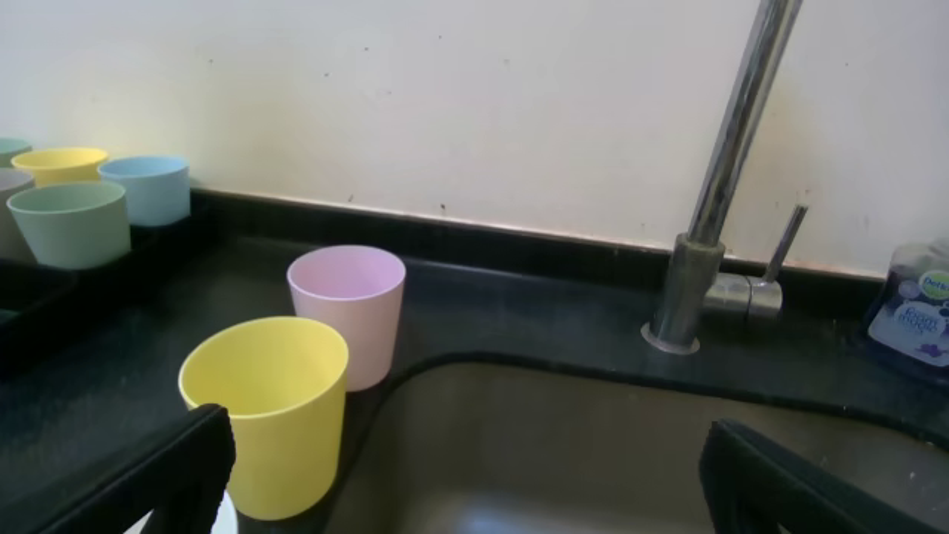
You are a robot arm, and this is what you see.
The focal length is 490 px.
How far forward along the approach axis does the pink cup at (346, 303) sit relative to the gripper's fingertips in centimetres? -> ~17.3 cm
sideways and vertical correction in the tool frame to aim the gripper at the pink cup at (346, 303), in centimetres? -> Left: 7.9 cm and down: 8.1 cm
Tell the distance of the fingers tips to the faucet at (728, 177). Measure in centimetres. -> ~32.0 cm
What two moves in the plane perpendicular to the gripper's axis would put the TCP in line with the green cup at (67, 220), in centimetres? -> Left: 31.1 cm and down: 6.4 cm
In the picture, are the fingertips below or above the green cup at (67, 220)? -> Below
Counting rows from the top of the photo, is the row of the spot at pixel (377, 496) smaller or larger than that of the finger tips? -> Larger
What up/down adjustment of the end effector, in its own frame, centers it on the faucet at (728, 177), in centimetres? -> Down: 3.0 cm
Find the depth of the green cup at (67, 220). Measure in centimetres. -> ~36.3 cm
